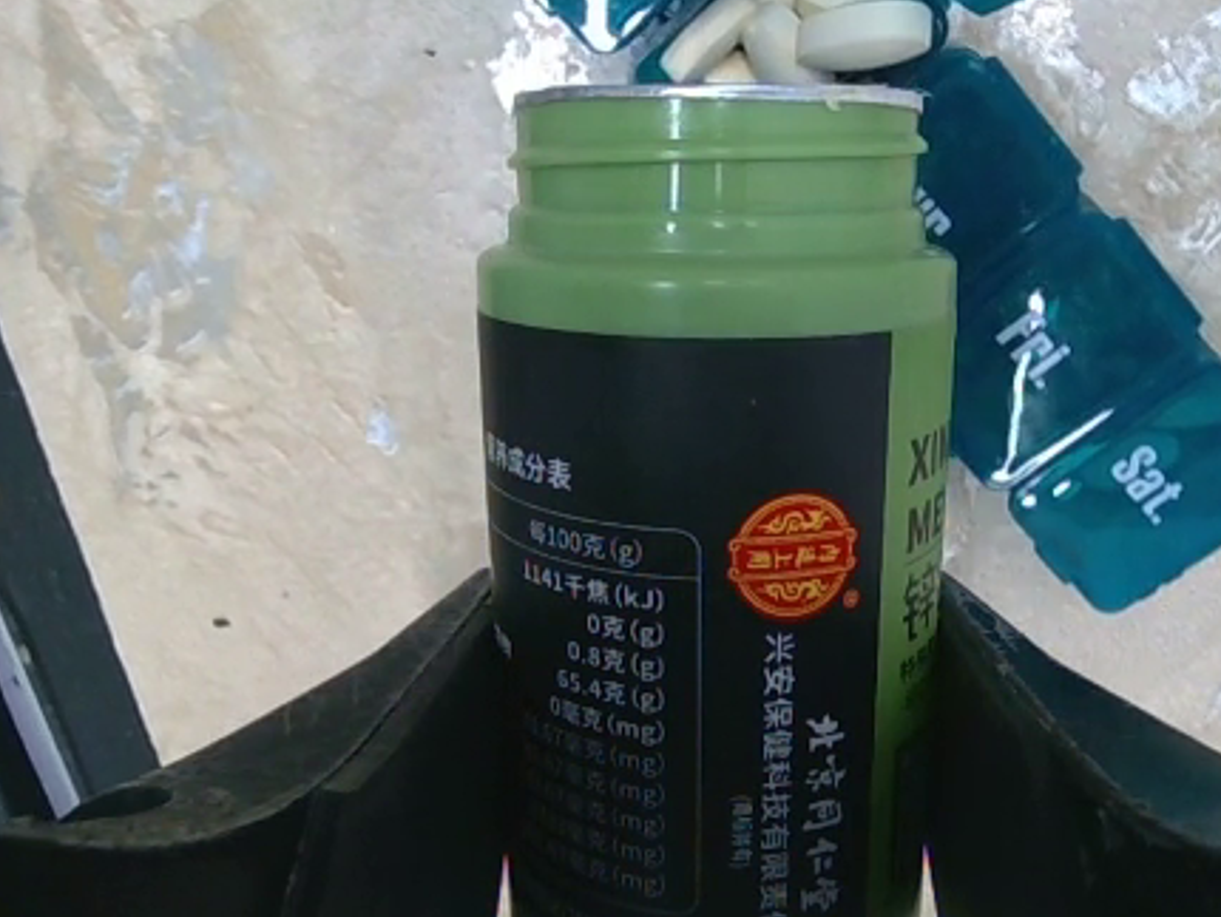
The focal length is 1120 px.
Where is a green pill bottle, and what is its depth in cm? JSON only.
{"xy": [716, 293], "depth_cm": 9.5}
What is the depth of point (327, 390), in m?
0.204
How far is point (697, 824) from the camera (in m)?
0.106
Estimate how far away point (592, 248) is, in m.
0.099
